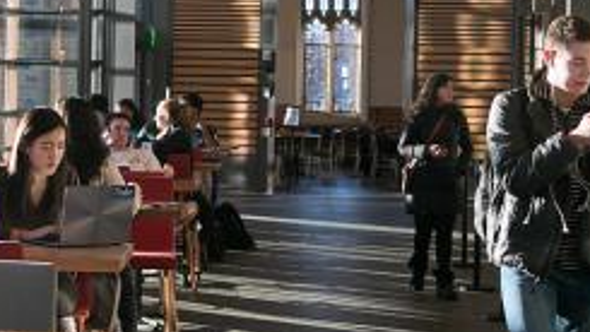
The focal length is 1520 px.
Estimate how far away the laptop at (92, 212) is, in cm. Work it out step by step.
Edges: (57, 216), (135, 215)
Actual size ≈ 31.2 cm
Size in pixels = sqrt((135 - 57)^2 + (216 - 215)^2) = 78 px
Depth = focal length * actual size / size in pixels = 1520 * 31.2 / 78 = 608.0 cm
